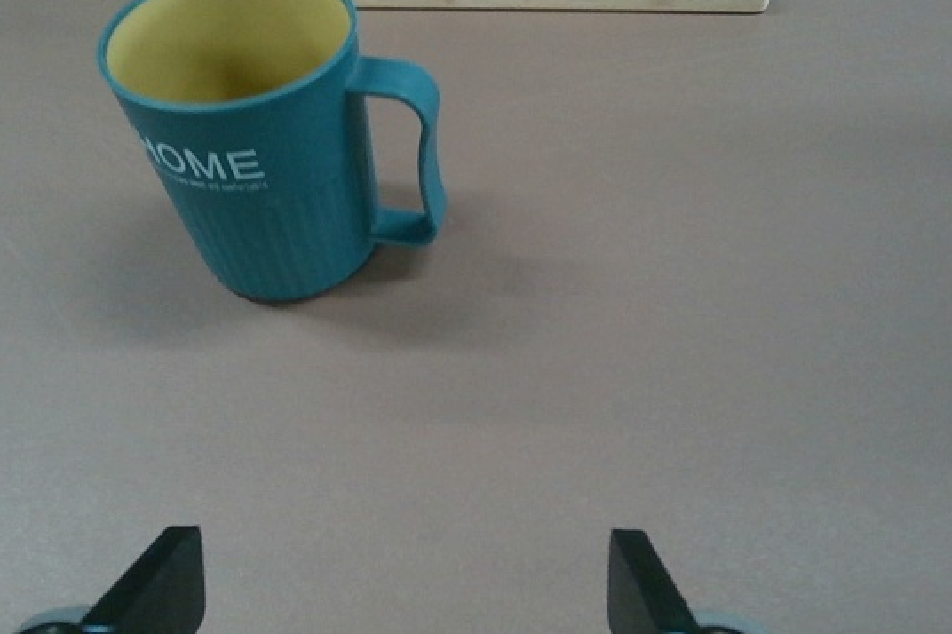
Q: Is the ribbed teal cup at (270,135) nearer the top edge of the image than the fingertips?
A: yes
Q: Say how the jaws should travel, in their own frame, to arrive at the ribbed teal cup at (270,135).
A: 44 mm to the left, 111 mm up and 55 mm forward
